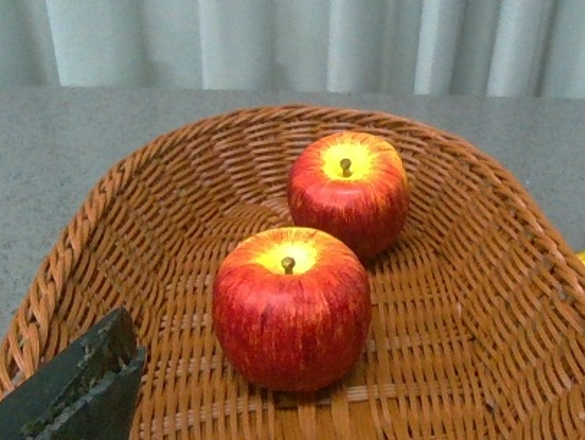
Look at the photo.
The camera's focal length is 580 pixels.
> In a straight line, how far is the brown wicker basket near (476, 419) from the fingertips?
17.5 centimeters
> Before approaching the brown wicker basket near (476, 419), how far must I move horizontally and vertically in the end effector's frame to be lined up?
6.1 centimeters right, 13.8 centimeters down
